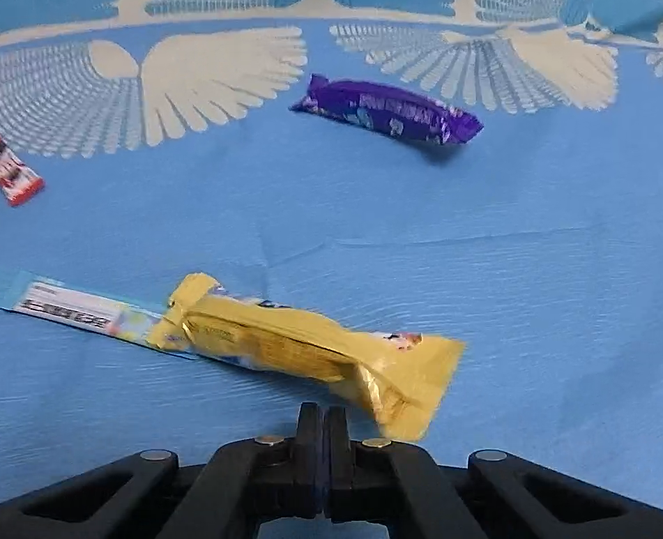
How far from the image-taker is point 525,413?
0.186 m

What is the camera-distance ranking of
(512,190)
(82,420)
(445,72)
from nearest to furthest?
(82,420) → (512,190) → (445,72)

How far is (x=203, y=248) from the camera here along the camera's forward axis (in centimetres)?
23.8

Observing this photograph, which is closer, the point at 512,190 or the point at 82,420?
the point at 82,420

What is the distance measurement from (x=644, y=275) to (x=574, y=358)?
0.259ft

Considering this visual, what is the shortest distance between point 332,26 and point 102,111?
0.671ft

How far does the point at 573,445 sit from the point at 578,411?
0.016 meters

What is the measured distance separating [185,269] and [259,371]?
64 millimetres

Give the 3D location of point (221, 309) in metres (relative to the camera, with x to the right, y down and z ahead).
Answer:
(-0.035, 0.013, 0.165)

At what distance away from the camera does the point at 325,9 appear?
0.412 metres

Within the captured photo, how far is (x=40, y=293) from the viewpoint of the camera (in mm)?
216

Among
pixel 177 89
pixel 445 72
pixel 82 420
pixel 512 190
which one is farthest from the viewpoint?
pixel 445 72

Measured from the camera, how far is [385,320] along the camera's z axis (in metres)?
0.214

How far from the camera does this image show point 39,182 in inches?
10.40

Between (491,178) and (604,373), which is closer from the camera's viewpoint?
(604,373)

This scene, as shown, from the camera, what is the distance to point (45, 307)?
0.210m

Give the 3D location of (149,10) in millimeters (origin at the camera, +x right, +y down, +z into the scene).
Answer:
(-147, -212, 370)

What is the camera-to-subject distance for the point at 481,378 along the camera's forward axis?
0.644 ft

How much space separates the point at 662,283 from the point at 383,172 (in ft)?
0.540

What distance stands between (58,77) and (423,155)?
281 mm

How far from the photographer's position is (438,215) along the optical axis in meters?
0.261

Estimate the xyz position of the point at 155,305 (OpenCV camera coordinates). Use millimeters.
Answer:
(-75, 15, 214)

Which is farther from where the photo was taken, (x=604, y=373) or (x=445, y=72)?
(x=445, y=72)
